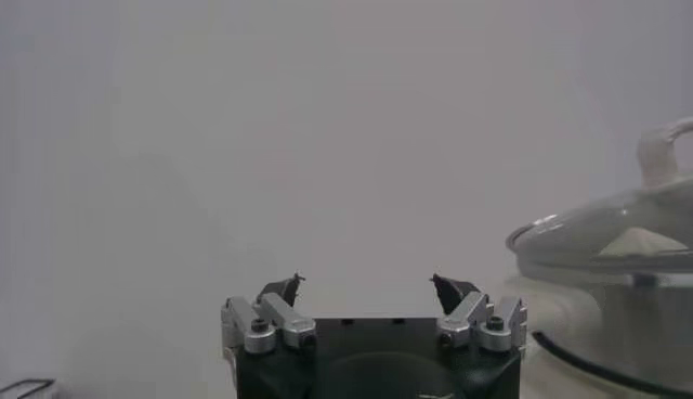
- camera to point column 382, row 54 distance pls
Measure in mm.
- 513 mm
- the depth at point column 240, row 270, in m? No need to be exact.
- 0.52 m
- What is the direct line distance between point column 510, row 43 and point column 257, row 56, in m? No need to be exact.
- 0.37 m
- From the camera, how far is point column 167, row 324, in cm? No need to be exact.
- 52 cm
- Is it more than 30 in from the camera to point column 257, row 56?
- No
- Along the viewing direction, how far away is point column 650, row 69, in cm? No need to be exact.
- 54 cm
